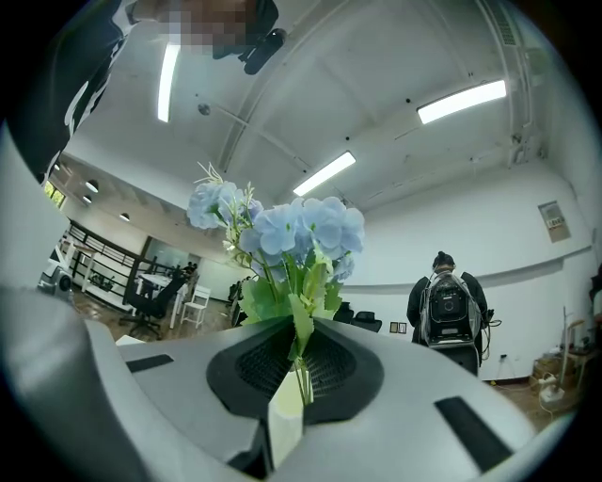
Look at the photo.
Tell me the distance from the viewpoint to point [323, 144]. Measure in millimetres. 2069 mm
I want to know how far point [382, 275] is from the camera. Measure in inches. 87.7 in
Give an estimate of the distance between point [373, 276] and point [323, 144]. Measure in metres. 2.441 m
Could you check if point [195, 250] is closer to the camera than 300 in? yes
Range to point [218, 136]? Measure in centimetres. 215.6 cm
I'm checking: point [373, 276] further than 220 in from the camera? no
